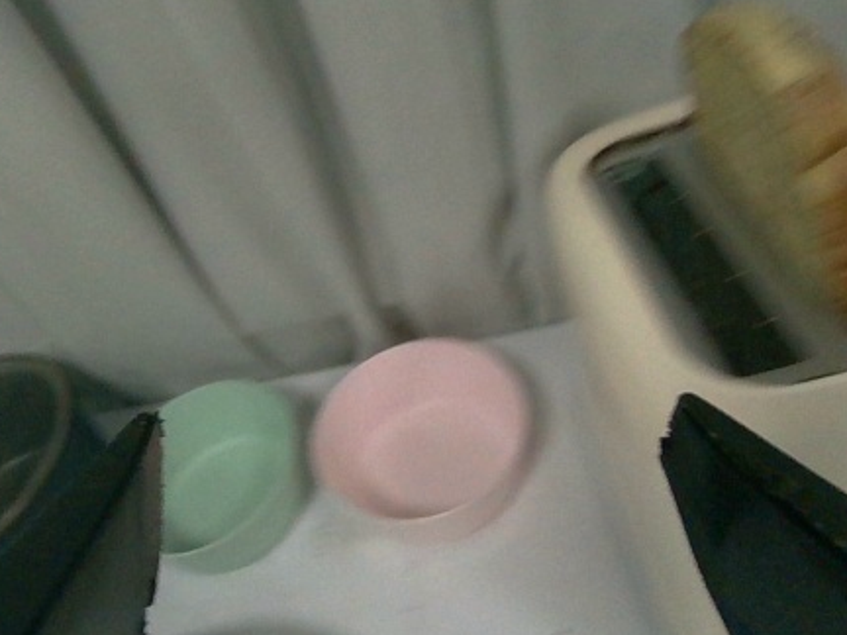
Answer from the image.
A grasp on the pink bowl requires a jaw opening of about 112 mm.
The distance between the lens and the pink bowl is 451 mm.
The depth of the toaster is 260 mm.
